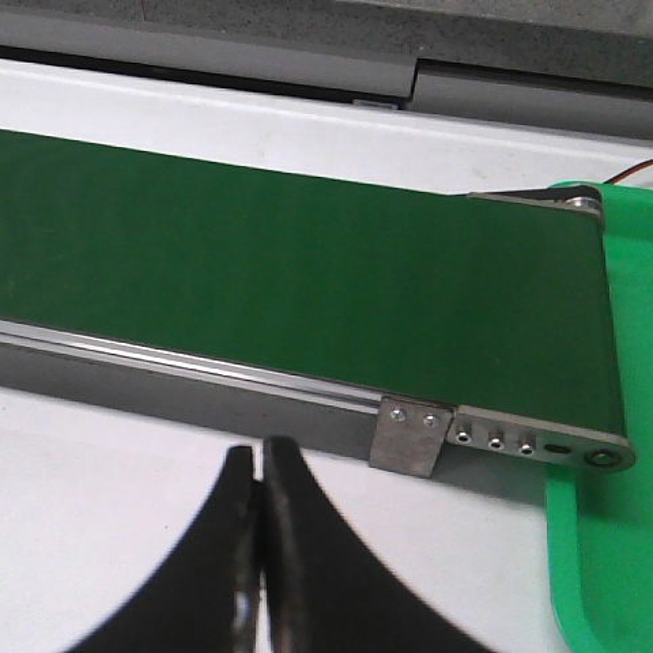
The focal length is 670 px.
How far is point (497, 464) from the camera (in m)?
0.366
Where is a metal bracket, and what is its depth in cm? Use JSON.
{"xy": [412, 427], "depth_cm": 32.3}
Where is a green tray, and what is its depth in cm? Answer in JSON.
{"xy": [621, 529], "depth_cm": 34.0}
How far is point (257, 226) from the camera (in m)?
0.385
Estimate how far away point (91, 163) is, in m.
0.419
